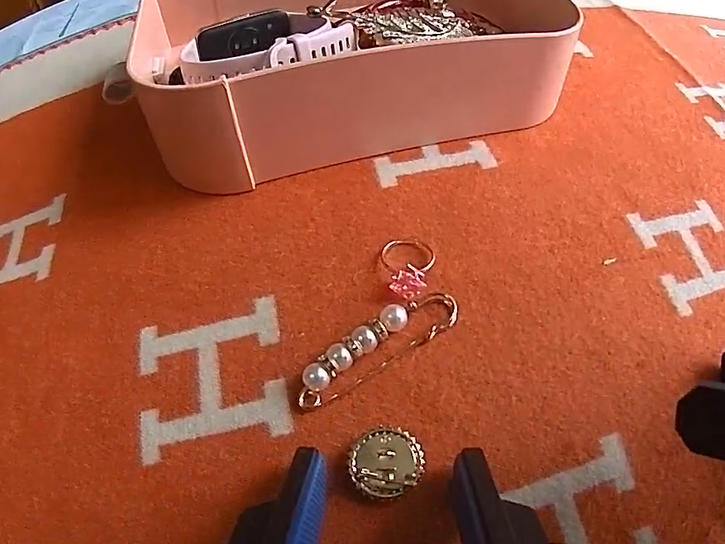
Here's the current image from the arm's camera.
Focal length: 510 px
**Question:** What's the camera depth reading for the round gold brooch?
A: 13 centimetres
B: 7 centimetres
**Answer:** A

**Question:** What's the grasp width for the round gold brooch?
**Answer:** 2 centimetres

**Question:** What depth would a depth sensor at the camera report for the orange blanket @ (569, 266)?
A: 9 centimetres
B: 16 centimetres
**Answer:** B

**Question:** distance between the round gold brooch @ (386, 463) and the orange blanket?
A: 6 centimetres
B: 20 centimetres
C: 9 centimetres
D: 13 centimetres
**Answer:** C

